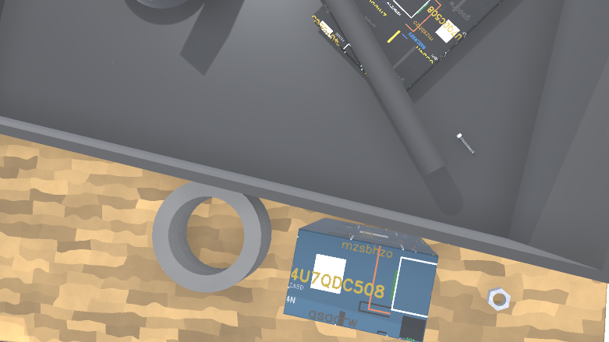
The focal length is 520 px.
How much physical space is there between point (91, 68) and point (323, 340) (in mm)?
384

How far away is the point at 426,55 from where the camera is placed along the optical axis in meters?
0.506

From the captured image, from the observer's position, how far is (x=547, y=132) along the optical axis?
1.495 ft

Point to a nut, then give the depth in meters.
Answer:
(501,304), 0.494 meters

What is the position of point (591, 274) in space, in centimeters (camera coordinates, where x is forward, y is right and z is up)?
(28.7, 16.3, -5.9)

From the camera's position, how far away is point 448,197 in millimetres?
511

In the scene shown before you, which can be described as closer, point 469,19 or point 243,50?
point 469,19

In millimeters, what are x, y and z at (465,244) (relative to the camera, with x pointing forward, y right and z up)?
(298, 94, -43)

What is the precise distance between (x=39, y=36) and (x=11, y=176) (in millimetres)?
159

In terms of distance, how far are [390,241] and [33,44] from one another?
0.458 m

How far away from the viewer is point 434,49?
0.505m

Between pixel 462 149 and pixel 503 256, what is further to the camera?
pixel 462 149

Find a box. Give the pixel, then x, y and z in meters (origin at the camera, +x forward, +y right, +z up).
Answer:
(362, 279), at (0.350, 0.040, -0.074)

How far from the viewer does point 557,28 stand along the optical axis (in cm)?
50.3

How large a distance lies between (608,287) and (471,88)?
821 millimetres

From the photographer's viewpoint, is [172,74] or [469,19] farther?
[172,74]

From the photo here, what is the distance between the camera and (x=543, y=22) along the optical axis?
50.5 cm

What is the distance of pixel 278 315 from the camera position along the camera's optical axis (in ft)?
1.749

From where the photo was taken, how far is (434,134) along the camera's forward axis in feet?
1.692
